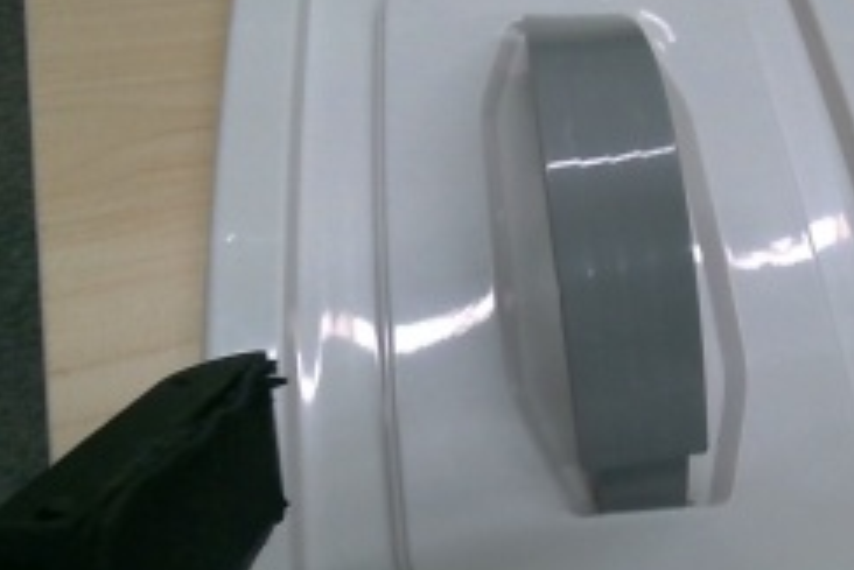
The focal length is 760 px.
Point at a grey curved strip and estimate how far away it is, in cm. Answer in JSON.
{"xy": [617, 197], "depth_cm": 13.4}
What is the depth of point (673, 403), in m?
0.139
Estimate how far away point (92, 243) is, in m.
0.169
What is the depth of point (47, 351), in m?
0.159
